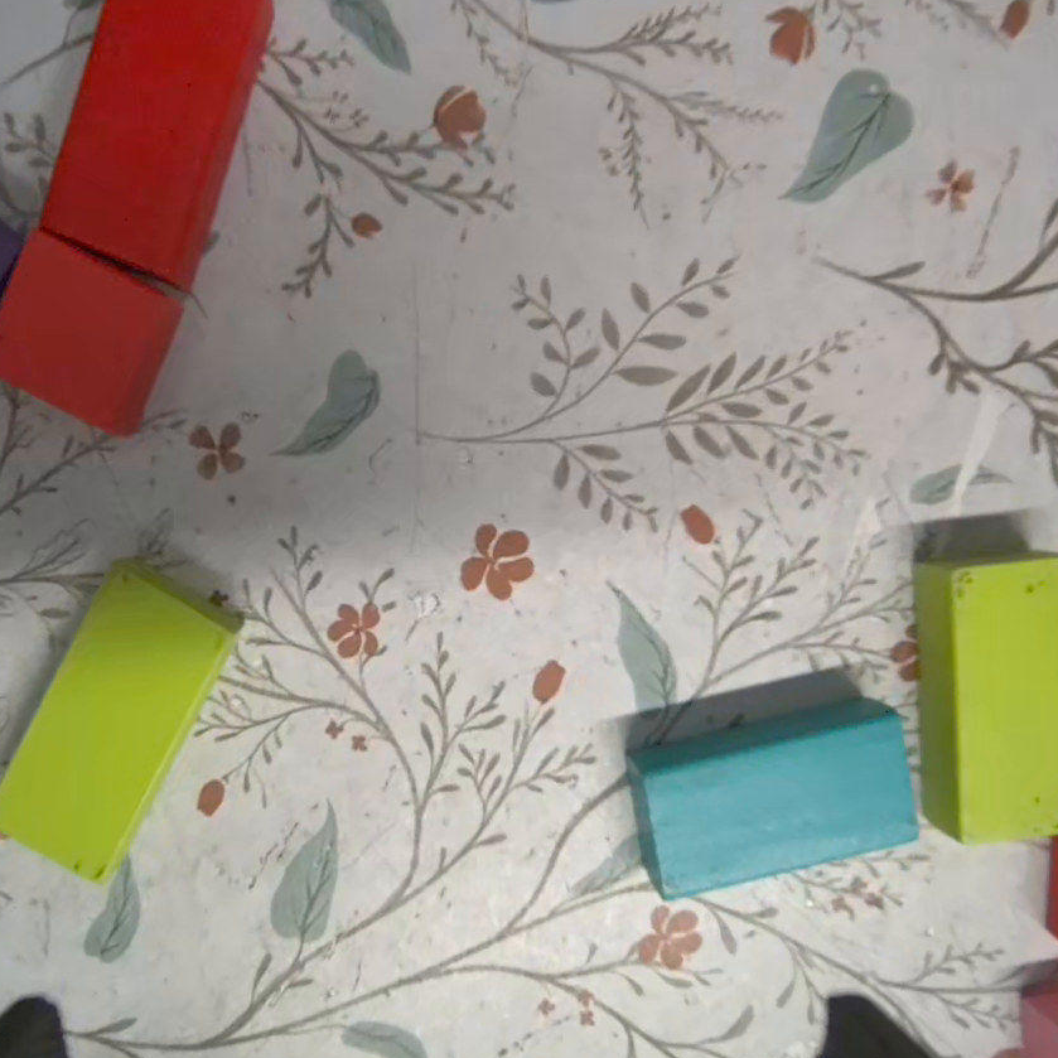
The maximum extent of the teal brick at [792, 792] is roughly 6.1 cm.
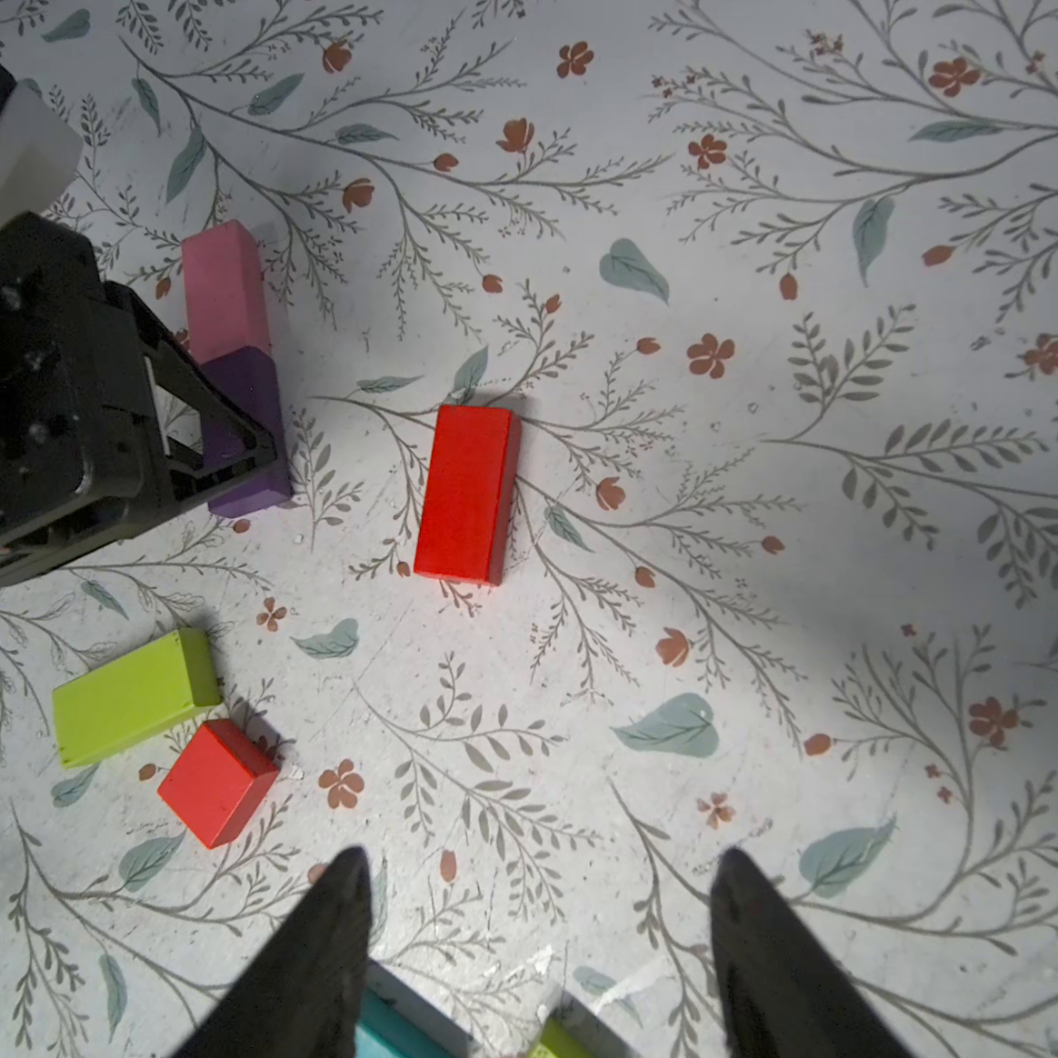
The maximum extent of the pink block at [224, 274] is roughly 5.6 cm.
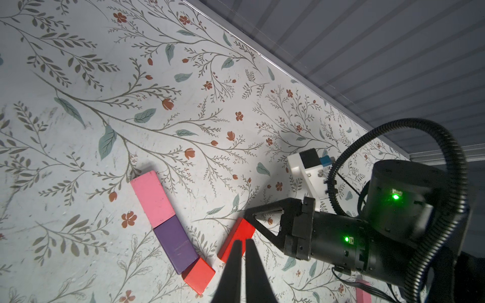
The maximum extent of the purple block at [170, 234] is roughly 5.9 cm.
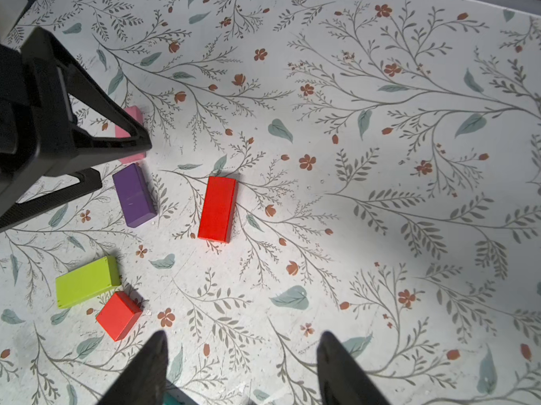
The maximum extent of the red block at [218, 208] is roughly 6.0 cm.
